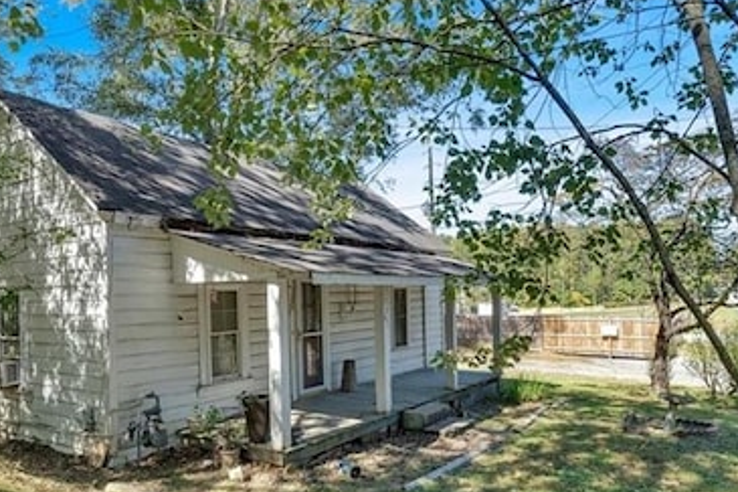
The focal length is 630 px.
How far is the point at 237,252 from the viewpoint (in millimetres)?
7535

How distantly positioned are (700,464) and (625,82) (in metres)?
5.34

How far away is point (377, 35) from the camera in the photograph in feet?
12.9

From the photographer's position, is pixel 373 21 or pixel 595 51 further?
pixel 595 51

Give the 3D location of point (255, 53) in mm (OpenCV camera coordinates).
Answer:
(-678, -1112, 3799)

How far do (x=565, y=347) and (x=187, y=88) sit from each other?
71.8 feet

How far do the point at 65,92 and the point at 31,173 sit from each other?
10457mm

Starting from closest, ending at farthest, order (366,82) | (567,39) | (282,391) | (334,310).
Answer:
(366,82) → (567,39) → (282,391) → (334,310)

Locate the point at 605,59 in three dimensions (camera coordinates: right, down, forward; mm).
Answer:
(1781, -1388, 5132)

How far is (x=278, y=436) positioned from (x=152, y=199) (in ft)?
12.0

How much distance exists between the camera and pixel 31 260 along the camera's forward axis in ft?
28.2

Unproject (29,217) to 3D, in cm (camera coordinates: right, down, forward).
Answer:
(-481, -39, 865)

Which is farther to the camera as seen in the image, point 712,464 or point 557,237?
point 712,464

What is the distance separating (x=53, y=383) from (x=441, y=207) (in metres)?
6.59

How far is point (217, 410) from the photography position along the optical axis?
27.9 ft

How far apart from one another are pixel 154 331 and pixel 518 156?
583cm

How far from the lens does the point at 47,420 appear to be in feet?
26.7

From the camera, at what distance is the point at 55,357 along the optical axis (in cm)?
808

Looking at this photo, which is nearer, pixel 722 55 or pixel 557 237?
pixel 557 237

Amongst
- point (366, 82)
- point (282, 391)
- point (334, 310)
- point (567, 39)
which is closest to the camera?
point (366, 82)

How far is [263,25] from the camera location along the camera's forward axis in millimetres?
3922

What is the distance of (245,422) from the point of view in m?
8.00

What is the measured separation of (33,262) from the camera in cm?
856
